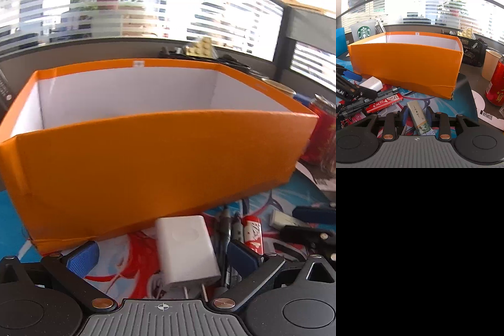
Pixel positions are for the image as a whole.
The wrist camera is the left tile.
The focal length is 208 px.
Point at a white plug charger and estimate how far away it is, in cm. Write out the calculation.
Pixel: (187, 250)
Edges: (158, 255), (212, 246)
Size in the image = sqrt((212 - 158)^2 + (255 - 246)^2) = 55 px
Physical size: about 3.9 cm
Depth = focal length * physical size / size in the image = 208 * 3.9 / 55 = 14.7 cm
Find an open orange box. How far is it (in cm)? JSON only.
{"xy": [152, 155], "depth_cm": 11.8}
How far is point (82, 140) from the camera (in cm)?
9.5
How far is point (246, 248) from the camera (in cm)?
11.6
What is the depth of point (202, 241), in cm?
14.5
